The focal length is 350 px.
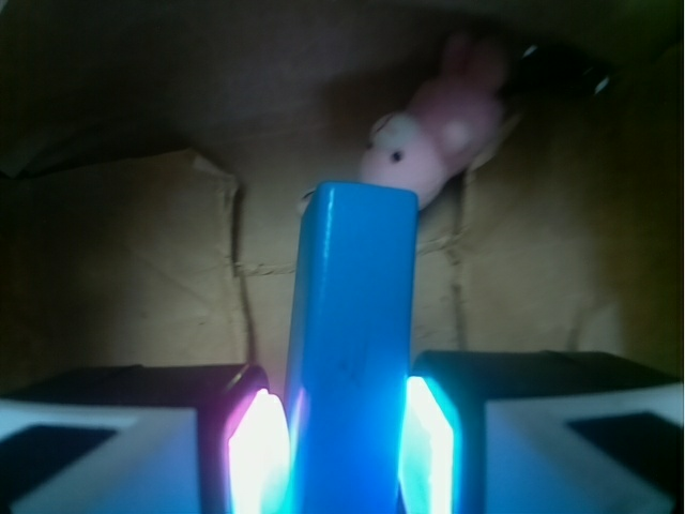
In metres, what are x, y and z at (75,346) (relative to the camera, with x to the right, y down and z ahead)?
(-0.127, 0.043, 0.171)

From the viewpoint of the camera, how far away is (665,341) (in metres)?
0.173

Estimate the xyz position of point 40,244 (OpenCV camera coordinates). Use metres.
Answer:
(-0.143, -0.008, 0.168)

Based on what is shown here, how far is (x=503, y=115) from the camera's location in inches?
5.80

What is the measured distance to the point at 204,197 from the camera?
17.2cm

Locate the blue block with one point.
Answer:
(349, 353)

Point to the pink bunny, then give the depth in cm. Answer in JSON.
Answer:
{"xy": [434, 134], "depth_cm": 14.4}

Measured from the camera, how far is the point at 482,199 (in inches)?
7.15

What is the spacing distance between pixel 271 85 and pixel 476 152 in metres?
0.096

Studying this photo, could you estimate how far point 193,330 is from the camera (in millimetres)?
173

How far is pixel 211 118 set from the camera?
16.6 cm

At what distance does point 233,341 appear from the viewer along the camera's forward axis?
0.171 metres

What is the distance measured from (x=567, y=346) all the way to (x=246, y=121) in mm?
201

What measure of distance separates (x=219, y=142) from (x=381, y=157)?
8.2 cm

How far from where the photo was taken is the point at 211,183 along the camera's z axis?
17.1 cm

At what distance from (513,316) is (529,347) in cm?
1.8
